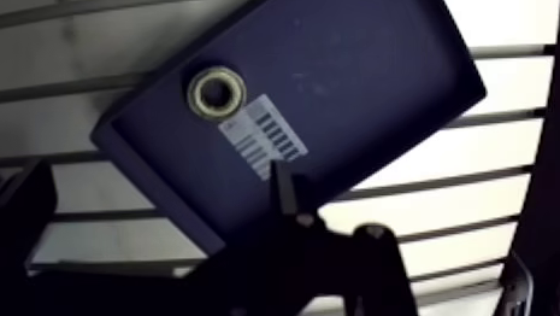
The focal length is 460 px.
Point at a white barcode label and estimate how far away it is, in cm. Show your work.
Position in the image: (259, 133)
Endpoints: (242, 155), (286, 121)
Size in the image = √((286 − 242)² + (155 − 121)²) = 56 px
True size ≈ 3.5 cm
Distance from the camera = focal length × true size / size in the image = 460 × 3.5 / 56 = 28.8 cm
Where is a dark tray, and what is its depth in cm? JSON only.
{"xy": [343, 45], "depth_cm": 26.7}
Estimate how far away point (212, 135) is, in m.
0.29
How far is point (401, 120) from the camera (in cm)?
28.8
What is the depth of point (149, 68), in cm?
27.4
